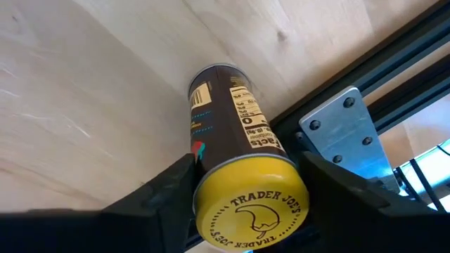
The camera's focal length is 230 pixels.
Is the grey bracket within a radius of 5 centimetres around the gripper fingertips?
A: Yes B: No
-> B
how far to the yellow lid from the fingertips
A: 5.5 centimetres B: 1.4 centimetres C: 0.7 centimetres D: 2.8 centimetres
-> D
